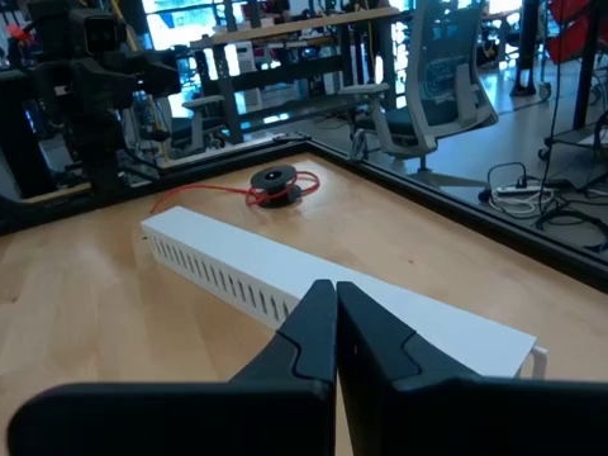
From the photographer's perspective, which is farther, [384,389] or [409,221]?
[409,221]

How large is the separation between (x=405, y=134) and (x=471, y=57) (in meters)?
0.478

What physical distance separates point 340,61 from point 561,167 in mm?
1762

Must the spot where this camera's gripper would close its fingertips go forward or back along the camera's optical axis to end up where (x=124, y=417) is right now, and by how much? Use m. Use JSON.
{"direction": "back", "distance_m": 0.074}

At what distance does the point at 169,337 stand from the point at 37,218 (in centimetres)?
43.5

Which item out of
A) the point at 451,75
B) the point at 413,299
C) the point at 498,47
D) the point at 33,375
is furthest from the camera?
the point at 498,47

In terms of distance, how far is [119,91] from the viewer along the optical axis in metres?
0.486

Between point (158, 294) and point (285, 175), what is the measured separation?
247mm

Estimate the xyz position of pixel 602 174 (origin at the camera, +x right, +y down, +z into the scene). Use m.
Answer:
(1.811, -0.327, 2.568)

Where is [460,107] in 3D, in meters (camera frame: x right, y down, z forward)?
(0.785, -0.608, 2.109)

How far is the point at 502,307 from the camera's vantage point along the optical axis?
0.339m

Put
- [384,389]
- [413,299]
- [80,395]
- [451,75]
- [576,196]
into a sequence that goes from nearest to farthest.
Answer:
[80,395]
[384,389]
[413,299]
[451,75]
[576,196]

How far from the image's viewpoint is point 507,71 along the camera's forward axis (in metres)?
4.705

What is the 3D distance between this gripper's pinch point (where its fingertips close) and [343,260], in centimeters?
33.7

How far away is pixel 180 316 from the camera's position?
38.8 centimetres

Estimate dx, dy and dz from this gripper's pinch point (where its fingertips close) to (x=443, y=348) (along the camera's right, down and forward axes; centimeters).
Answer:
(7.3, 4.9, 12.6)

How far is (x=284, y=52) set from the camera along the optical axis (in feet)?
11.399

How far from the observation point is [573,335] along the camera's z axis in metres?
0.299

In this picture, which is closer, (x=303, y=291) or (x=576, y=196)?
(x=303, y=291)

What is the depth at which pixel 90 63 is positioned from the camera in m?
0.484

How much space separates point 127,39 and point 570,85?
475.0 cm

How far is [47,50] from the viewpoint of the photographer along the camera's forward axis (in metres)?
0.512

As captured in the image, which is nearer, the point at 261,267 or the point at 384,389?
the point at 384,389

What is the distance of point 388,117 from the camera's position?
222.7 centimetres

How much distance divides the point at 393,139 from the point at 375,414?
7.481 feet

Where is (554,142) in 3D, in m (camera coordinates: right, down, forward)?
(1.801, -0.617, 3.039)

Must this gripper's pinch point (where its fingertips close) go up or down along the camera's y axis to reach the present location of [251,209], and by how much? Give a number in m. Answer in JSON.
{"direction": "up", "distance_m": 0.046}
